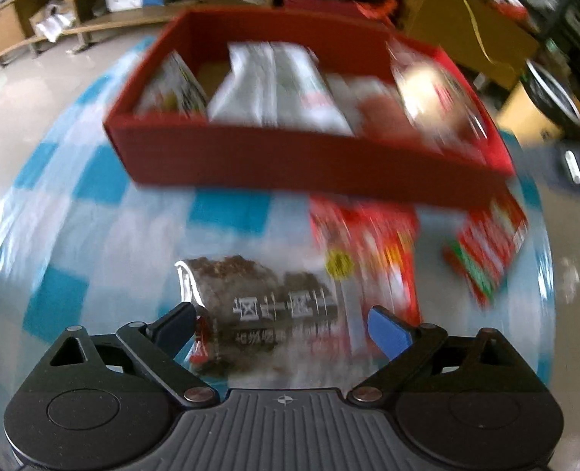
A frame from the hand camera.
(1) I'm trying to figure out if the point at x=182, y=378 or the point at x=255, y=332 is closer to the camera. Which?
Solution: The point at x=182, y=378
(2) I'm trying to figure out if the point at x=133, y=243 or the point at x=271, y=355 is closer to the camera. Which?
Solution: The point at x=271, y=355
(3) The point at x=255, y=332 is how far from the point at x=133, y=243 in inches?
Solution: Roughly 4.1 inches
